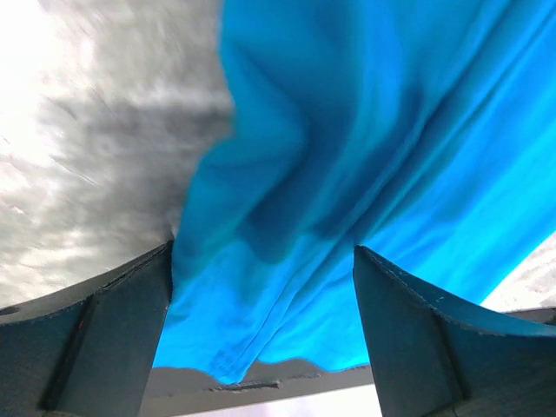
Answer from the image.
TCP approach offset of the blue cloth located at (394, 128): 2.0 cm
lateral correction for the blue cloth: Right
